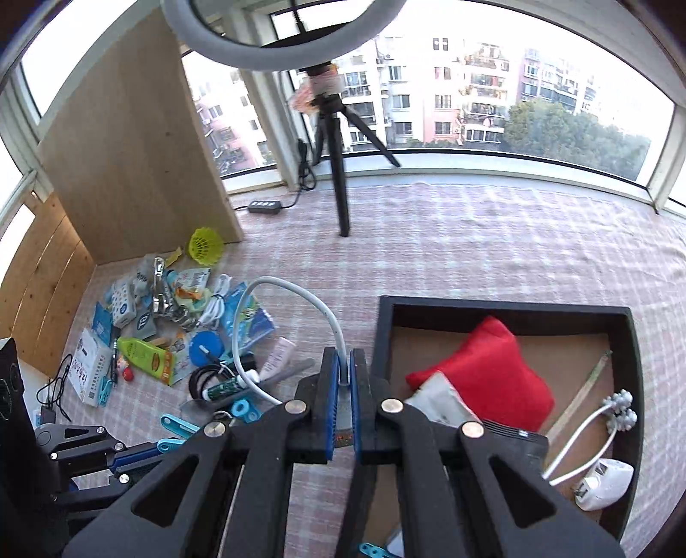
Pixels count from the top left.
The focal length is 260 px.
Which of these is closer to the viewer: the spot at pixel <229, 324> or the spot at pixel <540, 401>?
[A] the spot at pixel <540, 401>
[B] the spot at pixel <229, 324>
A
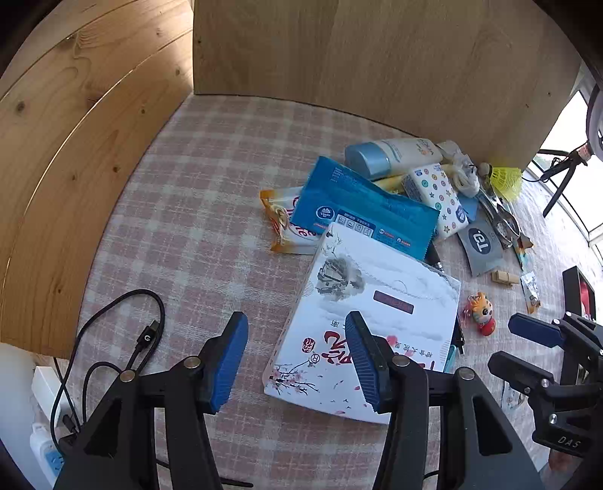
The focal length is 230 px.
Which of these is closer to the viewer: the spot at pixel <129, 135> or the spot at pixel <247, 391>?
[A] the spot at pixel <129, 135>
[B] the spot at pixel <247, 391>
B
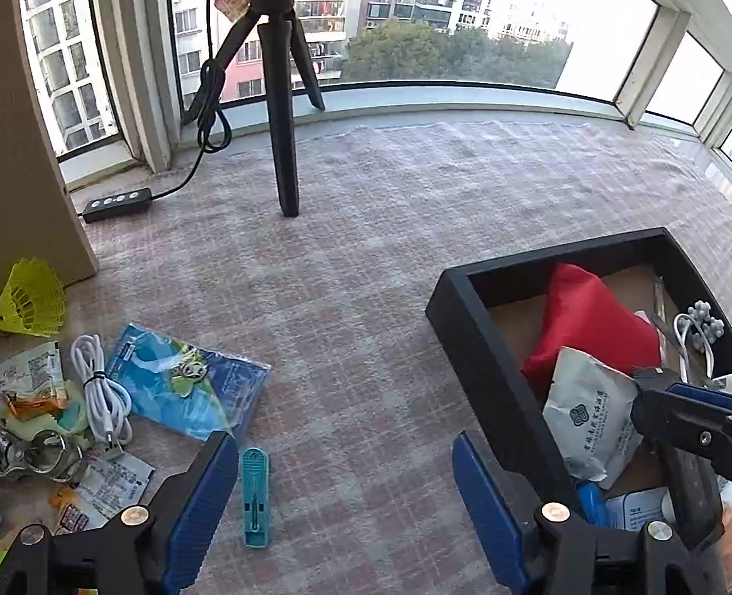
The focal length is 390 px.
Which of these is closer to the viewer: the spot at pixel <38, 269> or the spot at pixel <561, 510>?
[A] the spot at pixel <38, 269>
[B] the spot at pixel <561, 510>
B
